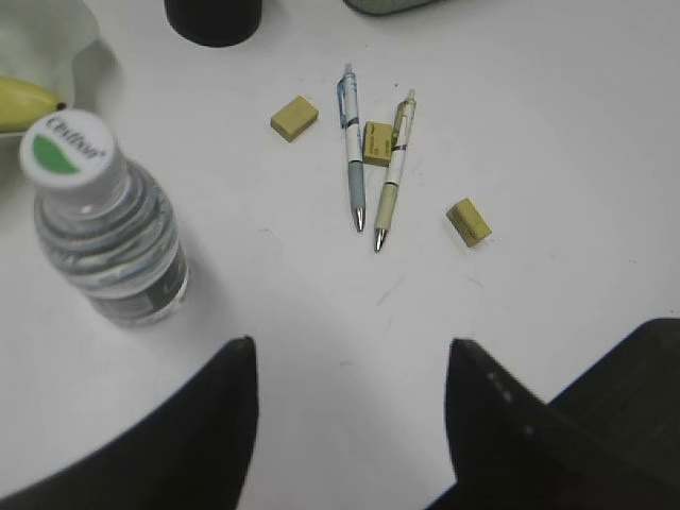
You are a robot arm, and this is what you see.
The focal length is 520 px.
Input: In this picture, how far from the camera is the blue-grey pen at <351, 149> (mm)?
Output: 400 mm or so.
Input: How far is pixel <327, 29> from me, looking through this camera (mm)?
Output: I'd estimate 451 mm.
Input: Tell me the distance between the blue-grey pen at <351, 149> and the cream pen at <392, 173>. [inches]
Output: Roughly 1.5 in.
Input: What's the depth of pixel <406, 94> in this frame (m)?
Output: It's about 0.440 m away.
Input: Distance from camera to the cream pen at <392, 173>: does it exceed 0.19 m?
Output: Yes
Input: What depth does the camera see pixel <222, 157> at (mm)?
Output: Pixel <222, 157> sits about 385 mm away.
